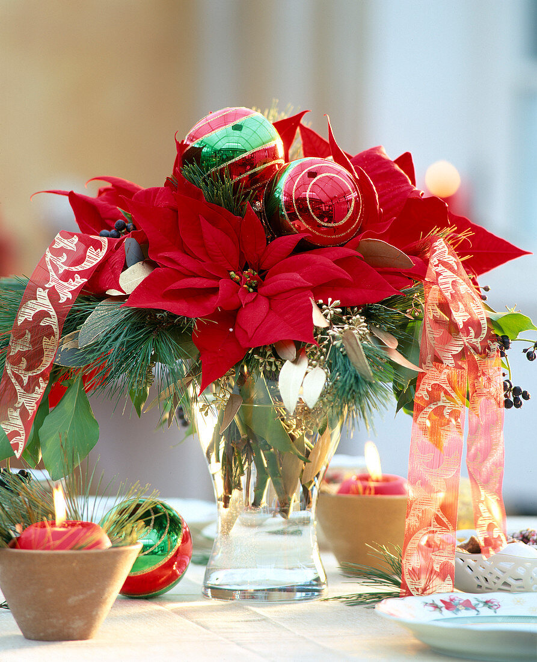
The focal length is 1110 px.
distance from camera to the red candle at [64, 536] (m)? Estimated at 0.817 m.
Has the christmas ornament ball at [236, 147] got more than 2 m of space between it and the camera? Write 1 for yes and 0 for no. 0
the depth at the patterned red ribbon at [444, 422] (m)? The depth is 0.910 m.
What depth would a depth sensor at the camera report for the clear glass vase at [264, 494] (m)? I'd say 0.942 m.
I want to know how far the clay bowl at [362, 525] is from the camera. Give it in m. 1.069 m.
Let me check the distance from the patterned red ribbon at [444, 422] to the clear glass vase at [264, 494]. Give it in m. Just about 0.163 m.
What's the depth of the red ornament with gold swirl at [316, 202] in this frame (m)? I'd say 0.929 m.
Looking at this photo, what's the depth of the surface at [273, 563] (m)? Looks like 0.945 m.
